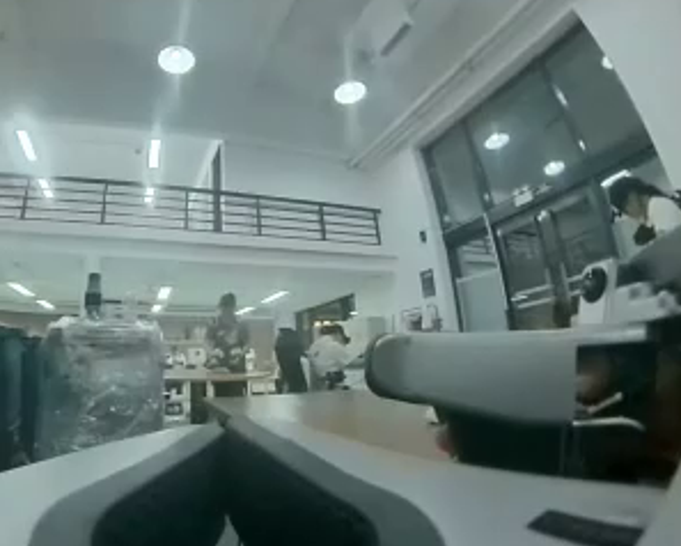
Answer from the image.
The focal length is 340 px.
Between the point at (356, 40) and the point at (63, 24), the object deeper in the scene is the point at (356, 40).
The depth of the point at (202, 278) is 5.86 metres.
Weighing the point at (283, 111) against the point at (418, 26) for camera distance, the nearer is the point at (418, 26).
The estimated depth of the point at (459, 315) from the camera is 6.20 metres.
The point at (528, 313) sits 5.25 metres from the camera.
